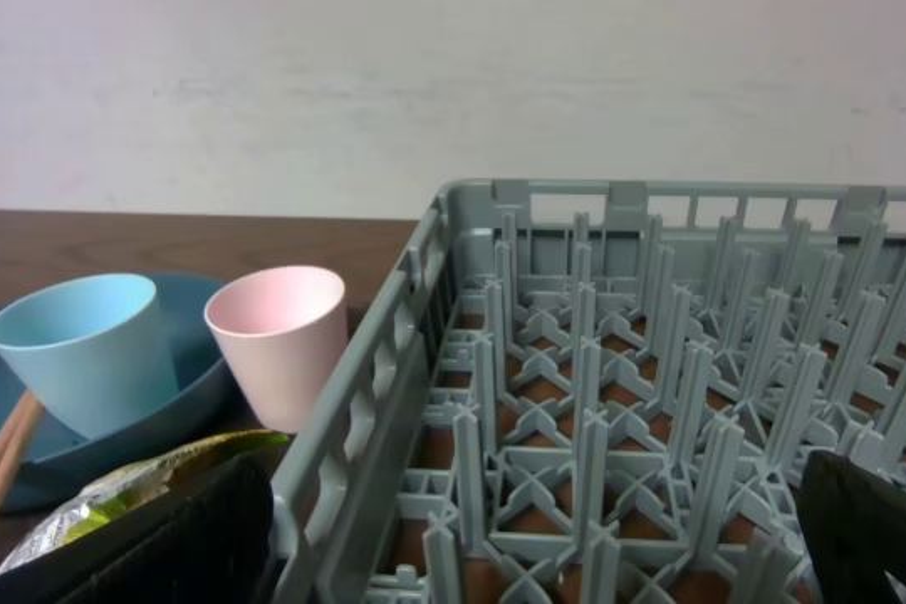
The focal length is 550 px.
Estimate depth: the dark-blue plate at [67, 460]. Give it in cm. Reply in plain English.
That's 25.9 cm.
How far must the arm move sideways so the gripper is aligned with the dark-blue plate? Give it in cm. Reply in plain English.
I'd say 22.0 cm left.
